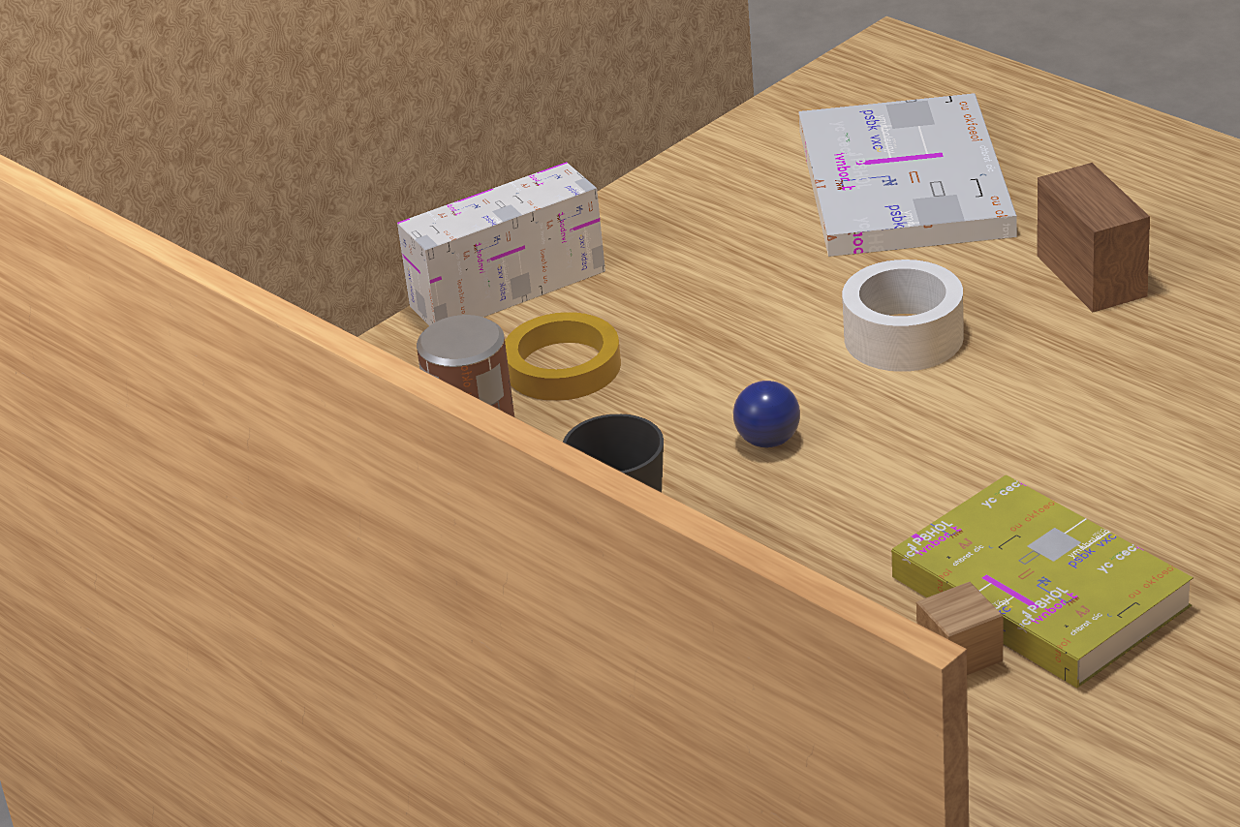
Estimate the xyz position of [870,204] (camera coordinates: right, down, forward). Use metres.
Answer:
(0.235, -0.195, 2.620)

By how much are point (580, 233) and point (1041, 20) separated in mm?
1859

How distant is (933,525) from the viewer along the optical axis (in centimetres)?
221.6

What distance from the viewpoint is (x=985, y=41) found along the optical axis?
165.85 inches

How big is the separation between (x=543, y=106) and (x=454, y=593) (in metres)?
1.308

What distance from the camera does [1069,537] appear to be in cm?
218.9

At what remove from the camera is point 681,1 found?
3052 mm

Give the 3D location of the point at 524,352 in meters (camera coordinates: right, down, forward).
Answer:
(-0.085, -0.054, 2.500)

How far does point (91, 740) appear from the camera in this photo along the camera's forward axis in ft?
7.383

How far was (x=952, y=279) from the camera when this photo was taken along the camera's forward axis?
2.464m

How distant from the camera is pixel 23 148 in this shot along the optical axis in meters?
2.469

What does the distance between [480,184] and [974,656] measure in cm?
101.1

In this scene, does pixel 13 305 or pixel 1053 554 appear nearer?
pixel 13 305

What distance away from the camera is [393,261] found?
2868 mm

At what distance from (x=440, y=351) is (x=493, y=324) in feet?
0.180

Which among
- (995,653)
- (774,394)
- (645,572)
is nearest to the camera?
(645,572)

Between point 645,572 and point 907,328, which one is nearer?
point 645,572
